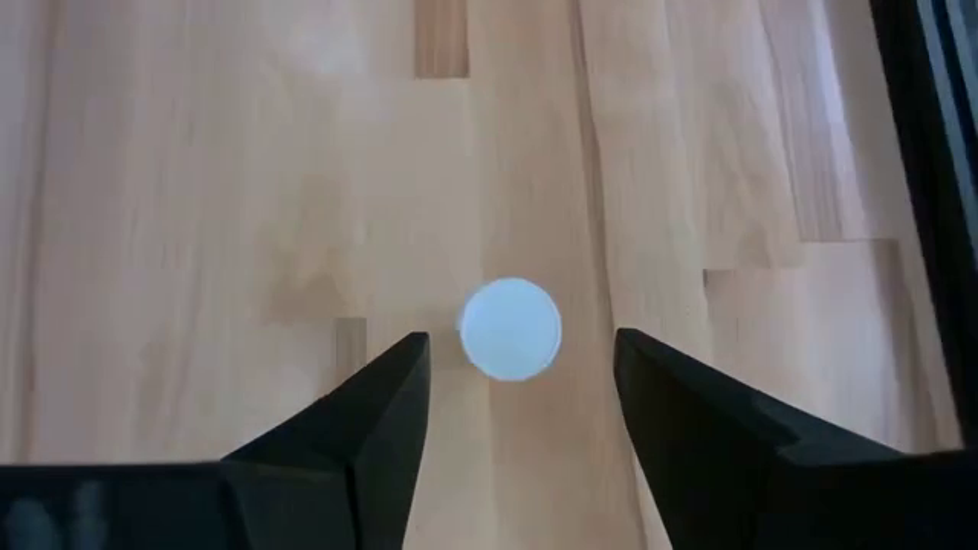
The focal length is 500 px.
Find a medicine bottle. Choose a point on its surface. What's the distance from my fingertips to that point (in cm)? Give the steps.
Where the fingertips would meet: pixel (535, 356), depth ~ 10.9 cm
Medicine bottle: pixel (512, 327), depth ~ 12.9 cm
Forward = object depth - fingertip depth = 12.9 - 10.9 = 2.0 cm
Right of the fingertips ~ -0.4 cm
Down from the fingertips ~ -0.4 cm
Total distance = sqrt(forward**2 + right**2 + down**2) = sqrt(2.0**2 + (-0.4)**2 + (-0.4)**2) = 2.1 cm
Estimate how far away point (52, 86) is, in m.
0.20
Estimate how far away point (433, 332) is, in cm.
18.7
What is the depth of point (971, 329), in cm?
19.0
